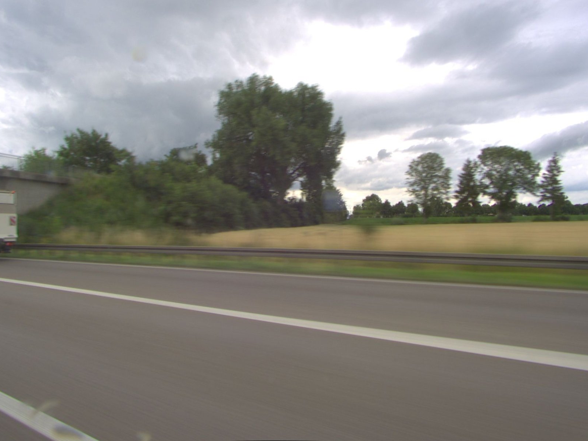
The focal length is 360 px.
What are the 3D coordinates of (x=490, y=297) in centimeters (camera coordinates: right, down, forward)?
(423, 160, 803)

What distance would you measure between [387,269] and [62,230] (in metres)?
23.5

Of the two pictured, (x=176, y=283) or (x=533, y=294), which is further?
(x=176, y=283)

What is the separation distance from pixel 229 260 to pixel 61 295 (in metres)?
7.36

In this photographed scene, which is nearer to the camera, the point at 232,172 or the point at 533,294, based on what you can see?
the point at 533,294

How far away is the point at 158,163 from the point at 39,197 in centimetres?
1449

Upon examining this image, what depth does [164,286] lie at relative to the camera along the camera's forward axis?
9.20 m

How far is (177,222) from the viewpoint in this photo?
33.1m

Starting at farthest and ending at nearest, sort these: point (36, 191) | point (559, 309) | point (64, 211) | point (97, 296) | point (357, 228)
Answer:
1. point (36, 191)
2. point (64, 211)
3. point (357, 228)
4. point (97, 296)
5. point (559, 309)

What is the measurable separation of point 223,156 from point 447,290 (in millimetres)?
52682

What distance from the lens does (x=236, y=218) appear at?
131ft

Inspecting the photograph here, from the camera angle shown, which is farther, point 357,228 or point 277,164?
point 277,164

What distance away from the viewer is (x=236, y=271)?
12346mm

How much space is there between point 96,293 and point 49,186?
3134 centimetres

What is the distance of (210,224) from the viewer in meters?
35.7

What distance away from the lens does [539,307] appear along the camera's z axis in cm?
702

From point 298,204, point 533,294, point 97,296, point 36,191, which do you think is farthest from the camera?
point 298,204

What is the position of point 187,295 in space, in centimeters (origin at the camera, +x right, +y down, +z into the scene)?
(-240, 162, 797)

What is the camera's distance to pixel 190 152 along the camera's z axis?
251 ft

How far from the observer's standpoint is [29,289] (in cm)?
857

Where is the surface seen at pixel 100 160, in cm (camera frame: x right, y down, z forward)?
(-2978, -882, 5396)

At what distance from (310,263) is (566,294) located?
862 cm

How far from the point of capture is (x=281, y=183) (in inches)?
2415
